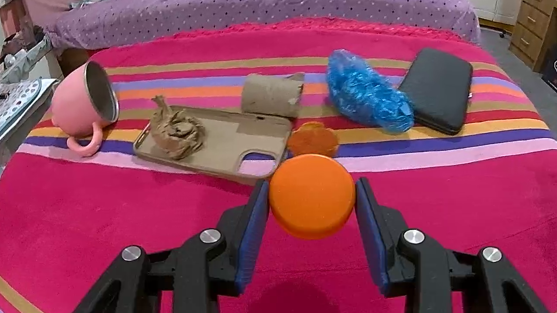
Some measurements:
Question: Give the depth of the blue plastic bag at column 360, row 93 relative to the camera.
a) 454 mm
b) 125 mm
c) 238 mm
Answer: c

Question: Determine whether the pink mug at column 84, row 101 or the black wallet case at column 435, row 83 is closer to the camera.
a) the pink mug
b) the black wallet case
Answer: a

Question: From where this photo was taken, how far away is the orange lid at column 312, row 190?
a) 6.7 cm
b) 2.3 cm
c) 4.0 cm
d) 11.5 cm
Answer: d

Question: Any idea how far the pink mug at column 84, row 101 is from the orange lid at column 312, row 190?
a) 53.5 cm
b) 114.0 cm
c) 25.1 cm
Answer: c

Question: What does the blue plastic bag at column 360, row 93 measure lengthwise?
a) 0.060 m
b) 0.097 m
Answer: b

